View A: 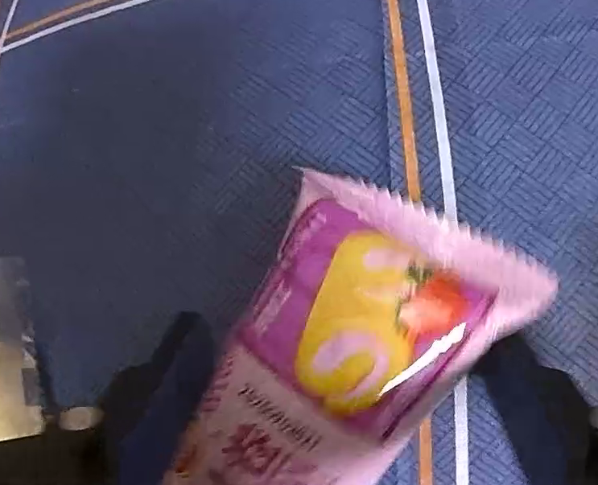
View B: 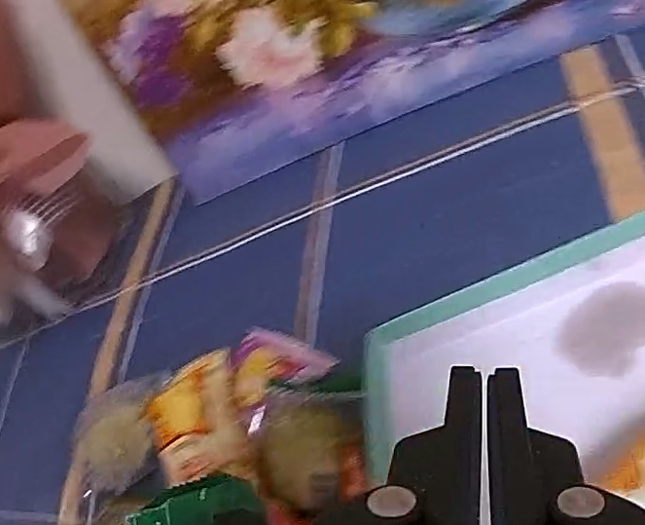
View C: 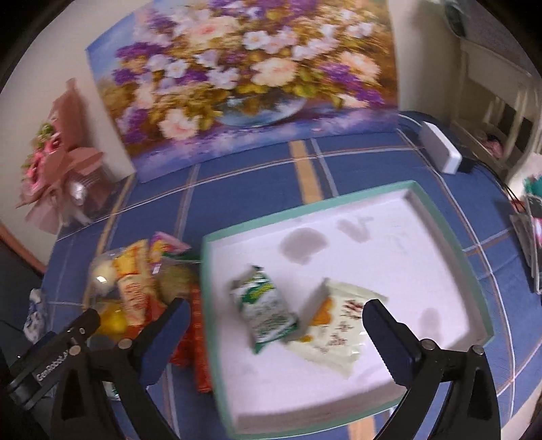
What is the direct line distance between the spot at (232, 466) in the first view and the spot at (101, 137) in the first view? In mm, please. Around 125 mm.
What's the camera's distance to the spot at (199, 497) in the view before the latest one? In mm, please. 171 mm, roughly.
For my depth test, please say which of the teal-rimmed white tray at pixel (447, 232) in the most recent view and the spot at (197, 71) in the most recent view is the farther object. The more distant is the spot at (197, 71) in the most recent view.
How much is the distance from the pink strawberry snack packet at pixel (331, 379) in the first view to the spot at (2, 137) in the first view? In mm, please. Around 181 mm.
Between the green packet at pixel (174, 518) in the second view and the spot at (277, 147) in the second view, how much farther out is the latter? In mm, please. Approximately 334 mm.
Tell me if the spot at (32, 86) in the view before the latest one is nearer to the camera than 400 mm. Nope
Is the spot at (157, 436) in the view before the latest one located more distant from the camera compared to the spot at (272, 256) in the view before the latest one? Nope
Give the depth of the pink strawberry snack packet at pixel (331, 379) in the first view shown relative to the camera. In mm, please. It's 98 mm away.
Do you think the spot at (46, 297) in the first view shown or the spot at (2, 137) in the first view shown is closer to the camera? The spot at (46, 297) in the first view shown, I think.
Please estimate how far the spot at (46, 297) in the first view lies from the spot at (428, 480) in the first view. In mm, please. 140 mm or so.
